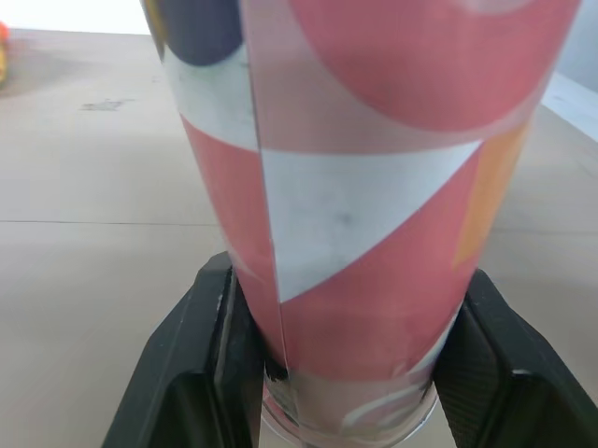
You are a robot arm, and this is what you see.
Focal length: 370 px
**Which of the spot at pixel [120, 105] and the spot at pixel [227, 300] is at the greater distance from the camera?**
spot at pixel [120, 105]

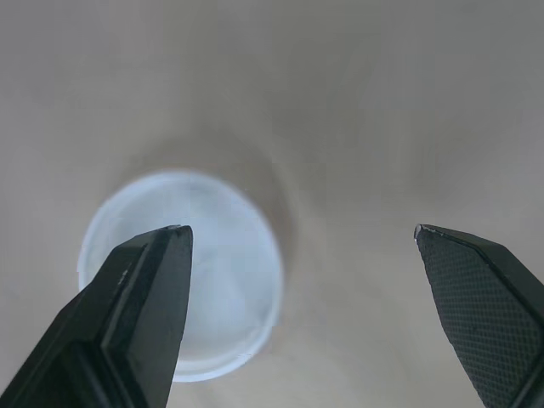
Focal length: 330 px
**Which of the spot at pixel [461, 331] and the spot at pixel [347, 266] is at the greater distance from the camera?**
spot at pixel [347, 266]

